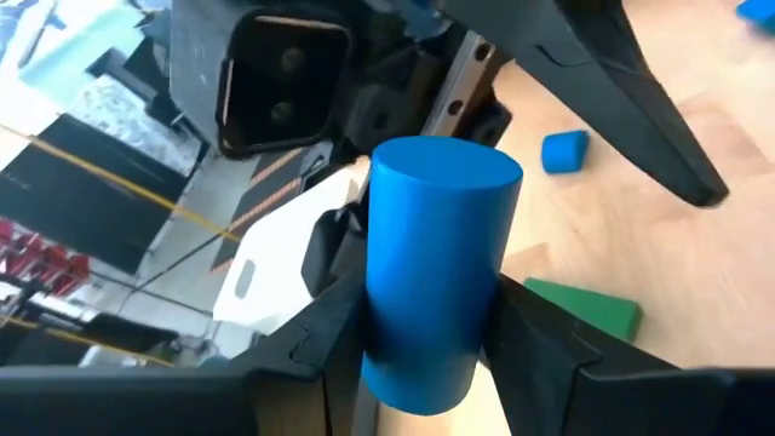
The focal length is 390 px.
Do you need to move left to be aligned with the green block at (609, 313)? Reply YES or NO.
NO
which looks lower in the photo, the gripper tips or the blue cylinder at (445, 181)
The gripper tips are lower in the photo.
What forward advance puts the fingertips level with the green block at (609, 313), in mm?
104 millimeters forward.
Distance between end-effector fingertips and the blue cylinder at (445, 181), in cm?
The gap is 4.5 centimeters.
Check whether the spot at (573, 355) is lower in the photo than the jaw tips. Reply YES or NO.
YES.
